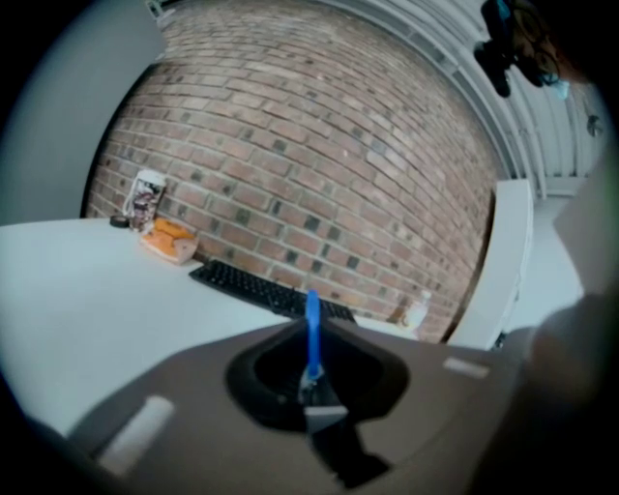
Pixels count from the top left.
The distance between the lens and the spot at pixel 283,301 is 0.333 m.
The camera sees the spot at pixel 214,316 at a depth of 0.212 m.
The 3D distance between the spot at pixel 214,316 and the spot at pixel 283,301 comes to 0.159 m.
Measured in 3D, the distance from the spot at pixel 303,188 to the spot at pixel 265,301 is 0.317 m.
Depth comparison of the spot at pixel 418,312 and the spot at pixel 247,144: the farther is the spot at pixel 418,312.
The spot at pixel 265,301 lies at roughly 0.306 m from the camera.
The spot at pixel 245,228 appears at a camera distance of 0.390 m.
